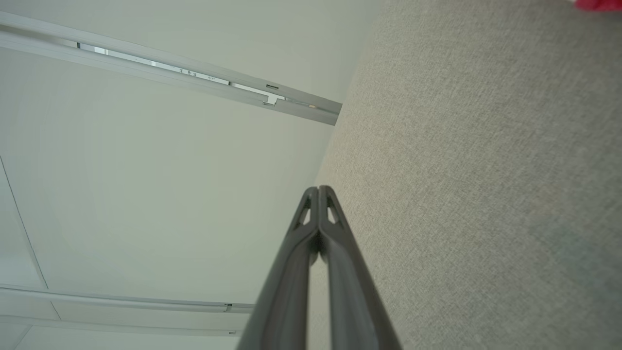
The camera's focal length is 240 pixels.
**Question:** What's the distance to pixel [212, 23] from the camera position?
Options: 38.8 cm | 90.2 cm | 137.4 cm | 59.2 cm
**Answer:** 59.2 cm

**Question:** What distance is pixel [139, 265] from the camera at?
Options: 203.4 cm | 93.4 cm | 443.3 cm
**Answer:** 93.4 cm

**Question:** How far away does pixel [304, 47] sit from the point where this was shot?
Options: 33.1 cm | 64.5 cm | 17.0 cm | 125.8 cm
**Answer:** 64.5 cm

